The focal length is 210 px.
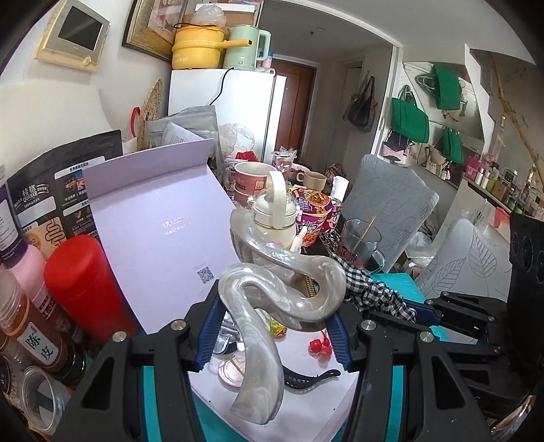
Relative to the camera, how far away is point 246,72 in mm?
693

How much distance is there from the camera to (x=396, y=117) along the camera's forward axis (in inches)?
52.02

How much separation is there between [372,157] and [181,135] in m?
0.79

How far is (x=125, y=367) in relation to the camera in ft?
0.16

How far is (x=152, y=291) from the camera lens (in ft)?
0.72

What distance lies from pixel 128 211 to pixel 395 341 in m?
0.32

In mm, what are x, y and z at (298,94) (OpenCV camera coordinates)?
(486, -2431, 3138)

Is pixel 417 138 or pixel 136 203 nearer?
pixel 136 203

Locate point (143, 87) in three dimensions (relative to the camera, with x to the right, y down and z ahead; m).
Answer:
(-0.487, -0.543, 0.546)

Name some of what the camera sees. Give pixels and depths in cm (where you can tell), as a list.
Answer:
- red canister (81, 289)
- large pearly marbled hair clip (268, 306): 9.5 cm
- black hair clip (306, 378): 22.3 cm
- open lilac box (163, 238): 25.8 cm

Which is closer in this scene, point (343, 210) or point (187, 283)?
point (187, 283)

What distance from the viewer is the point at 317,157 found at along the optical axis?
3.20 metres

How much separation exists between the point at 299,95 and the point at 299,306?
3960 millimetres

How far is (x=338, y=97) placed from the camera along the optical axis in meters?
2.49

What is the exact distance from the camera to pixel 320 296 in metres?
0.09

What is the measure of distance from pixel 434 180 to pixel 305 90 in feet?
8.79

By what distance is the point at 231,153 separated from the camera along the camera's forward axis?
59.6 centimetres

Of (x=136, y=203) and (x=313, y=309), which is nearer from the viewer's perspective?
(x=313, y=309)
